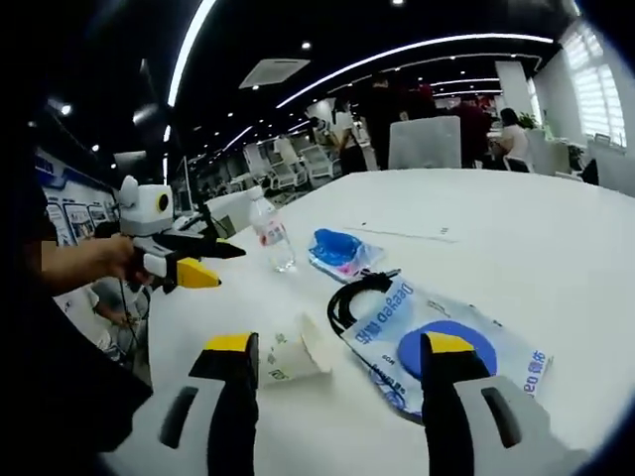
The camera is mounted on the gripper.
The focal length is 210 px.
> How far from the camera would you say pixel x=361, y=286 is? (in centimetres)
Maybe 32.1 centimetres.
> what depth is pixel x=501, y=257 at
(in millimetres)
The depth is 280 millimetres.
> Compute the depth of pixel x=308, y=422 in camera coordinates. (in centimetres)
Around 15.9 centimetres.
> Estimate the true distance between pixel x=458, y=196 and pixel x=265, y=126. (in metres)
Looks like 5.738 metres.
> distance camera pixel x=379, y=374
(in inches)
Maybe 7.0 inches.
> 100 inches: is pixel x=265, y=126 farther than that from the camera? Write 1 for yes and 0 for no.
1
